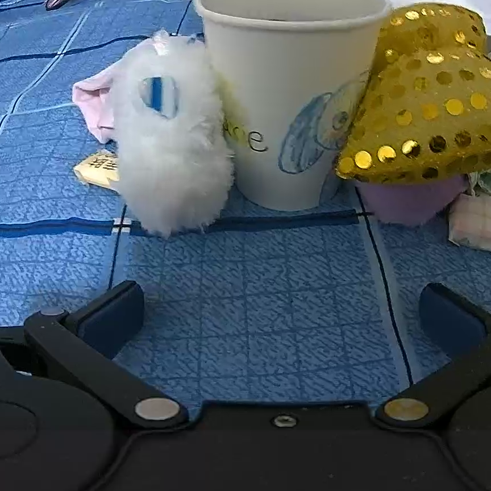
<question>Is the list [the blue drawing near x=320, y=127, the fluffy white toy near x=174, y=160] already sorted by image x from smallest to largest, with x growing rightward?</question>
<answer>no</answer>
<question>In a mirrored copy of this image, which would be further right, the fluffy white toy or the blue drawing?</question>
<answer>the fluffy white toy</answer>
